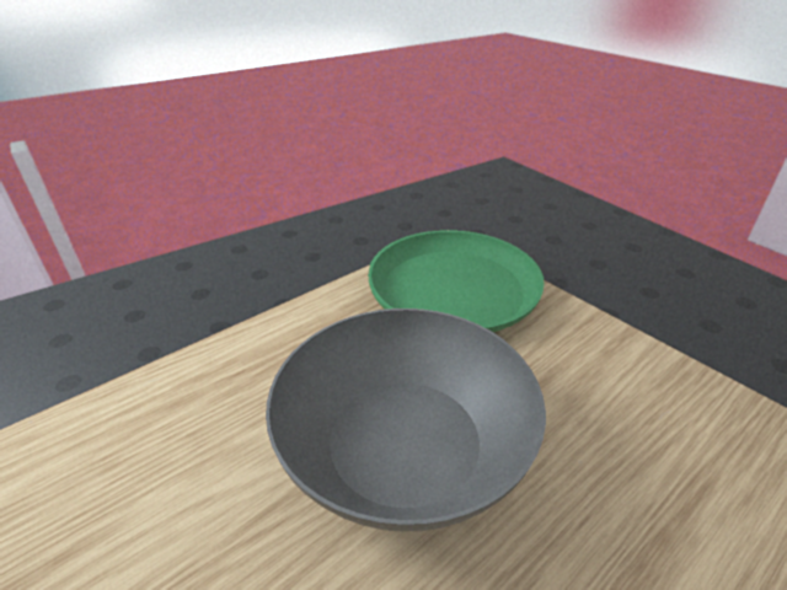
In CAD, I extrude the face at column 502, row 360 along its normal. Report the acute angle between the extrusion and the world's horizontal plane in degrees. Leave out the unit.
23
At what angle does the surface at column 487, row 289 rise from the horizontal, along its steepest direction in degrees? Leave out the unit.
0
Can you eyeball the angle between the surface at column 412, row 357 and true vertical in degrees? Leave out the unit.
45
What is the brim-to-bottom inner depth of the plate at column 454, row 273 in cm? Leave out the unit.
1.4
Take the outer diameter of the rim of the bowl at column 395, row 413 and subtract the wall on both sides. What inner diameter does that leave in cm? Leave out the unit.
13.8
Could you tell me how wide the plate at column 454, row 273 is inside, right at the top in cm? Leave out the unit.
13.3
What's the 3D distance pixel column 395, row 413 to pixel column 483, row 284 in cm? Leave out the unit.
15.7
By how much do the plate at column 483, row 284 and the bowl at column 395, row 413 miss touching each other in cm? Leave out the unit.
2.7
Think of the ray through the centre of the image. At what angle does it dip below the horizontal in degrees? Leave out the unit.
37
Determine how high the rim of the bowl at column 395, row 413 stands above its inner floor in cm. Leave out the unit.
3.8
